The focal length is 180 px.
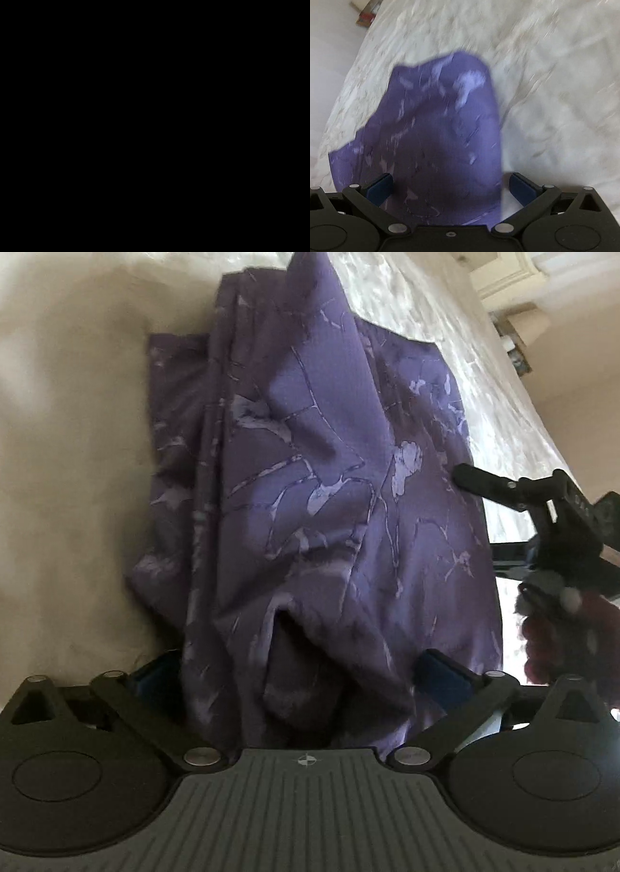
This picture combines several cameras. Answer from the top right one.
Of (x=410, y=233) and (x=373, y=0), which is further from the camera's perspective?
(x=373, y=0)

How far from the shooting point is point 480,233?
58 millimetres

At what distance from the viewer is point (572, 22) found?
0.116 m

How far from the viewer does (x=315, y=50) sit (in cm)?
107.2

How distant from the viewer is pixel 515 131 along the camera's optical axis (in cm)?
14.5

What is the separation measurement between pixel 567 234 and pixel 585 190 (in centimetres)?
4.3

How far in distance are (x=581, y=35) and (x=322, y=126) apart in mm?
1554

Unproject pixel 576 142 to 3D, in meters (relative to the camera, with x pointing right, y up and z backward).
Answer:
(0.080, -0.011, -0.111)

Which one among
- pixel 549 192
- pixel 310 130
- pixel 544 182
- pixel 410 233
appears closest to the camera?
pixel 410 233

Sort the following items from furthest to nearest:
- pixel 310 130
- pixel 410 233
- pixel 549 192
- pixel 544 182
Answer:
pixel 310 130 → pixel 544 182 → pixel 549 192 → pixel 410 233

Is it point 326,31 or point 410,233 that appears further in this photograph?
point 326,31

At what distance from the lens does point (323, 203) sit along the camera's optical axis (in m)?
0.060

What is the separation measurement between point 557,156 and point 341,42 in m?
1.866

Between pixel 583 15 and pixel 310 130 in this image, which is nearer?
pixel 583 15

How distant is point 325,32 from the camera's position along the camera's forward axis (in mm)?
1138

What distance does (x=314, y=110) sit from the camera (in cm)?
104.9

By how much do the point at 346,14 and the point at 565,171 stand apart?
2072 millimetres

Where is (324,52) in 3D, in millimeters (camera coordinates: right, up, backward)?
(-1221, 683, -1139)

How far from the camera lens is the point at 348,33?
1.328 m

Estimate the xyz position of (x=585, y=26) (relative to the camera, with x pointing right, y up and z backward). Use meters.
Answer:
(0.100, 0.082, -0.106)

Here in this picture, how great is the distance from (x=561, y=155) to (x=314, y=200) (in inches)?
6.24

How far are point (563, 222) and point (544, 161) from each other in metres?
0.074

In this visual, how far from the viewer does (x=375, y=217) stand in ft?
0.198
